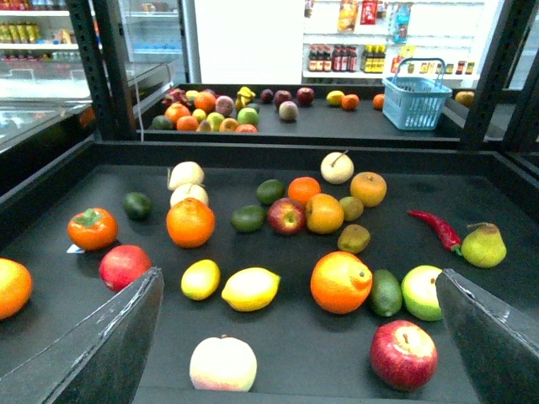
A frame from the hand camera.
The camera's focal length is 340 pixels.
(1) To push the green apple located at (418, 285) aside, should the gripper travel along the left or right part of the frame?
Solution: right
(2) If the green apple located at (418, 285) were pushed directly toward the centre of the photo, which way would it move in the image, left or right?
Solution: left
